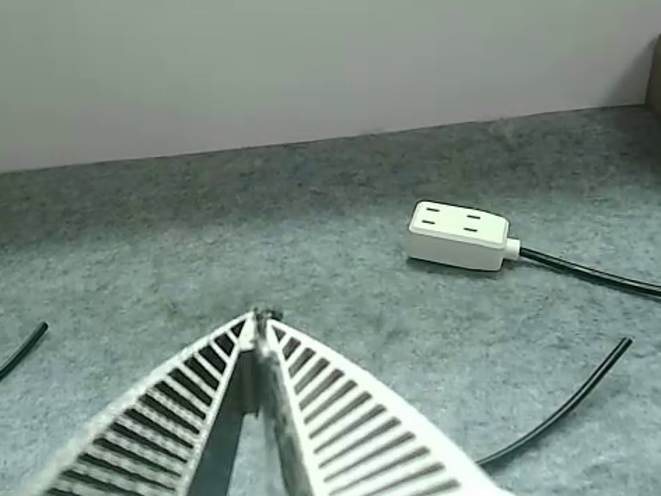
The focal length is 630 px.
Side to side, the width of the white plug near [444, 234] is about 3.2 cm.
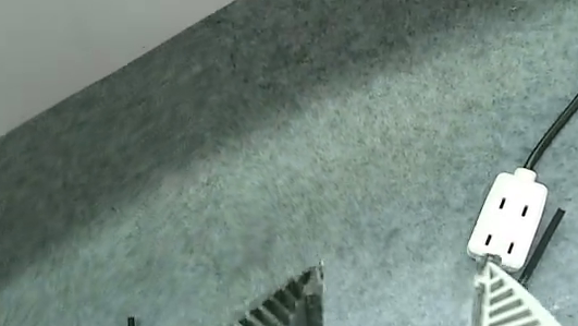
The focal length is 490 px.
Side to side, the width of the white plastic plug block near [508, 220] is about 3.0 cm.
